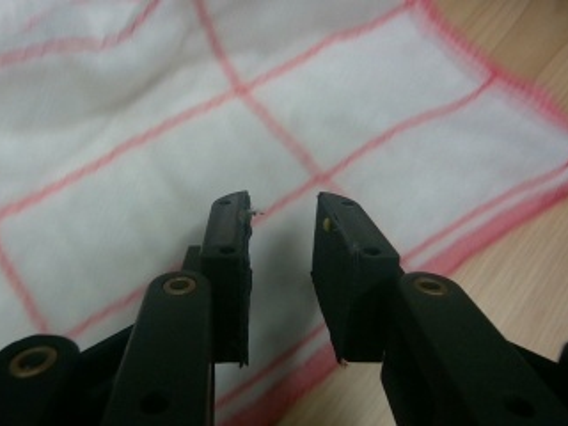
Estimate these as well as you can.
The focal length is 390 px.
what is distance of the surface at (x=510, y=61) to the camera roughly 0.191 m
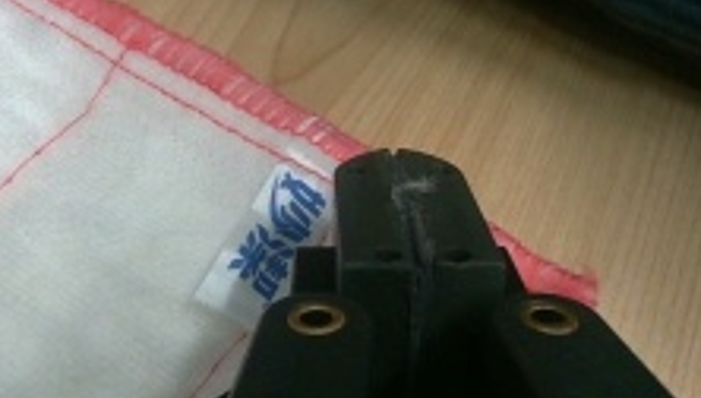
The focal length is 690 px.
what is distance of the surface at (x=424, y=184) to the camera roughly 0.095 m
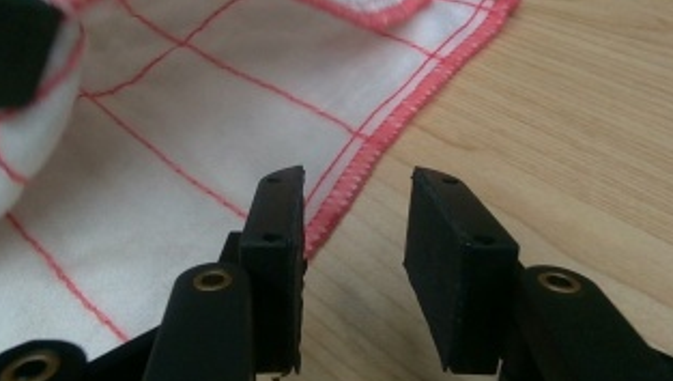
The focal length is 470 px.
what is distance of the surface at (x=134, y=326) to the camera roughly 0.123 m
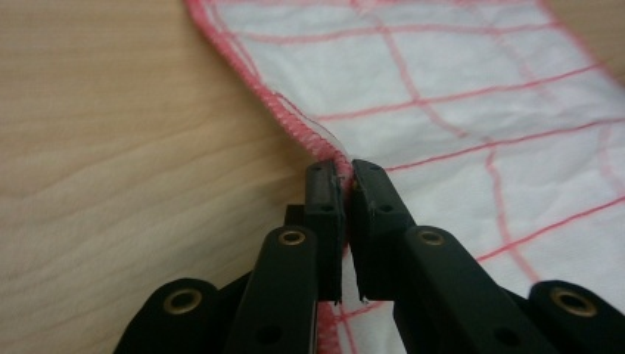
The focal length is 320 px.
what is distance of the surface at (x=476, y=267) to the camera roughly 0.062 m
